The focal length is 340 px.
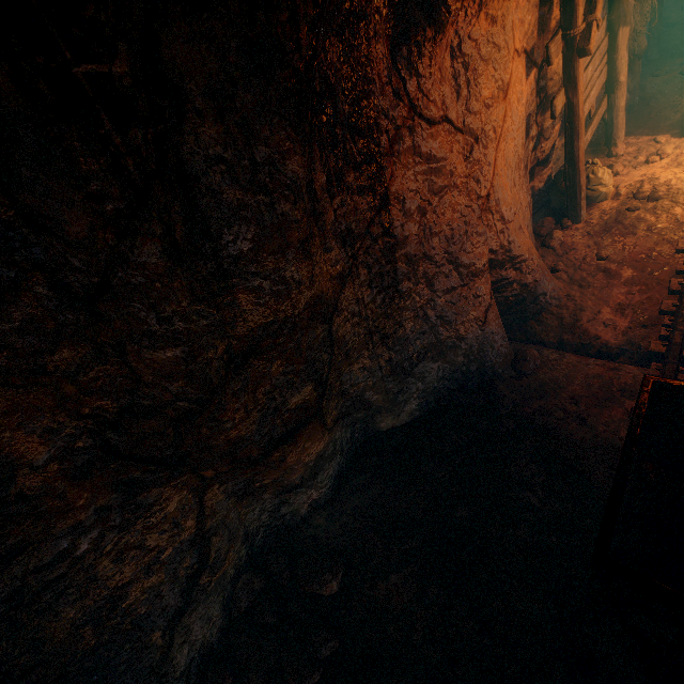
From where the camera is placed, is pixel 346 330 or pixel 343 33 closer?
pixel 343 33

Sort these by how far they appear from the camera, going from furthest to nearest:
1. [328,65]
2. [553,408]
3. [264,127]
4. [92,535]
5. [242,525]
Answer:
[553,408], [242,525], [328,65], [92,535], [264,127]

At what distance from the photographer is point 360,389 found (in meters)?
4.06

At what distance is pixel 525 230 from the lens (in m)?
5.41

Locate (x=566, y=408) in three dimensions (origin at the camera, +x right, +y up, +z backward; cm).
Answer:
(271, -80, -411)

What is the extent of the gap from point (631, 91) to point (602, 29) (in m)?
2.42

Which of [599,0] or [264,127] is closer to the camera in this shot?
[264,127]

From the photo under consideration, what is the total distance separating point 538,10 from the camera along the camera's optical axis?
4500 mm

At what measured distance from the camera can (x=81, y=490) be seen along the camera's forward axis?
198cm

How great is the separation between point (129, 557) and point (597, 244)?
7.54m

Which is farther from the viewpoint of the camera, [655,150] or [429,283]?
[655,150]

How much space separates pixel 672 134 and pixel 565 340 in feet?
18.0

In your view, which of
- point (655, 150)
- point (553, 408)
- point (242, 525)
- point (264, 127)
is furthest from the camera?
point (655, 150)

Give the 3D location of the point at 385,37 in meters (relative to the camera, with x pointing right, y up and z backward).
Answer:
(0.35, 2.44, -2.75)

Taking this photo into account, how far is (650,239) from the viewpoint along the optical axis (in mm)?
5438

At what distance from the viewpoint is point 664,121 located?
23.1 feet

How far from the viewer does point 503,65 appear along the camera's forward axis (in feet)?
12.9

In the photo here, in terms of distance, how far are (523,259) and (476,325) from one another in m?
1.43

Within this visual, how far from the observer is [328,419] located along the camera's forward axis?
3.57 m

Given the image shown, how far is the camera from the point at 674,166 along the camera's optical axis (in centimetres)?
623

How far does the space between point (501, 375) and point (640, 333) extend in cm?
195

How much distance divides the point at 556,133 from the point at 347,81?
5.81m

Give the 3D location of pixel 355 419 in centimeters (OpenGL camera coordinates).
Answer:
(17, -96, -426)
